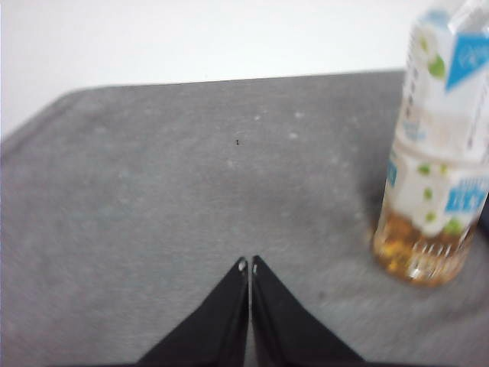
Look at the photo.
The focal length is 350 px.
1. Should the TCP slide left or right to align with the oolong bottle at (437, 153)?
right
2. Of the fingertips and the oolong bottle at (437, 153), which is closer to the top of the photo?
the oolong bottle at (437, 153)
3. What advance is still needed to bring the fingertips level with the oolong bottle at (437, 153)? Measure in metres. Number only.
0.087
